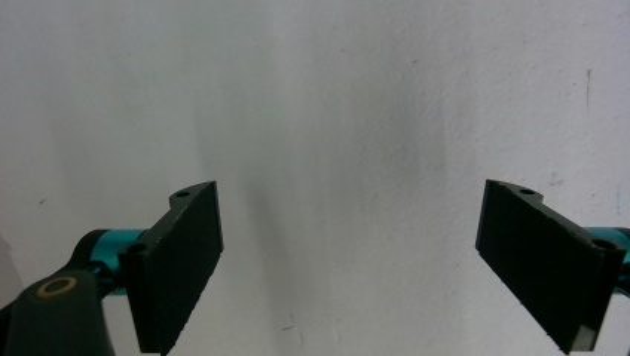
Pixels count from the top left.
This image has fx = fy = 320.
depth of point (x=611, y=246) 6.1 centimeters
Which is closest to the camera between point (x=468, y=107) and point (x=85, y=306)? Point (x=85, y=306)
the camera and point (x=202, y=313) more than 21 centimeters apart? No
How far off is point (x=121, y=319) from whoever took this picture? 13.2 centimeters
